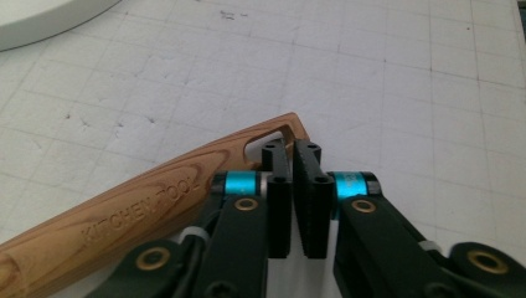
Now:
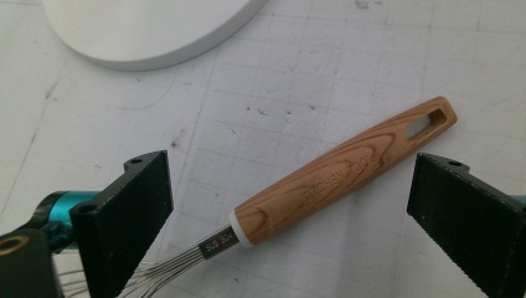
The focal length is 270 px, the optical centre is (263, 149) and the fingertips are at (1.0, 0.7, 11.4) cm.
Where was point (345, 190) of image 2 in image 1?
[155, 225]
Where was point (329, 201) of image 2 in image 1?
[130, 243]
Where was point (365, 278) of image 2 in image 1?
out of view
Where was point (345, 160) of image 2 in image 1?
[158, 184]
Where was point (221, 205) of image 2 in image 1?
out of view
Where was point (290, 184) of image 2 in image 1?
[73, 216]
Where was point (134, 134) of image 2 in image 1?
out of view
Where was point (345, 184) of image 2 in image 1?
[154, 217]
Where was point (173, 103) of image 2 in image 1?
out of view
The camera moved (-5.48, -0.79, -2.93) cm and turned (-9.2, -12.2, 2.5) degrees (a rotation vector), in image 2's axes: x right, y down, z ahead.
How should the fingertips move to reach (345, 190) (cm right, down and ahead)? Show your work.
In image 1: (155, 225)
Lens distortion: small
Corrected for the turn = (155, 225) rotated by (9.2, 12.2, -2.5) degrees = (222, 180)
Shift in x = 222 − 345 = -123 px
Pixels from centre = 222 − 263 = -41 px
Depth = (focal length × move right − pixels from centre × move ahead) ÷ shift = (270 × (-5.48) − (-41) × (-2.93)) ÷ (-123) = (-1479.6 − 120.13) ÷ (-123) = -1599.73 ÷ (-123) = 13.0 cm
Right of the camera = (x − centre x) × depth ÷ focal length = (345 − 263) × 13.0 ÷ 270 = 3.9 cm
Down from the camera = (y − centre y) × depth ÷ focal length = (190 − 149) × 13.0 ÷ 270 = 2.0 cm
Offset = (right, down, depth) − fingertips = (3.9, 2.0, 13.0) − (1.0, 0.7, 11.4) = (2.9, 1.3, 1.6) cm
Would closing now pinch that exact spot? maybe
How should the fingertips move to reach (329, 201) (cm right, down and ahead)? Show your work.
In image 1: (130, 243)
Lens distortion: small
Corrected for the turn = (130, 243) rotated by (9.2, 12.2, -2.5) degrees = (202, 195)
Shift in x = 202 − 329 = -127 px
Pixels from centre = 202 − 263 = -61 px
Depth = (focal length × move right − pixels from centre × move ahead) ÷ shift = (270 × (-5.48) − (-61) × (-2.93)) ÷ (-127) = (-1479.6 − 178.73) ÷ (-127) = -1658.33 ÷ (-127) = 13.1 cm
Right of the camera = (x − centre x) × depth ÷ focal length = (329 − 263) × 13.1 ÷ 270 = 3.2 cm
Down from the camera = (y − centre y) × depth ÷ focal length = (201 − 149) × 13.1 ÷ 270 = 2.5 cm
Offset = (right, down, depth) − fingertips = (3.2, 2.5, 13.1) − (1.0, 0.7, 11.4) = (2.2, 1.8, 1.7) cm
Would closing now pinch that exact spot? no
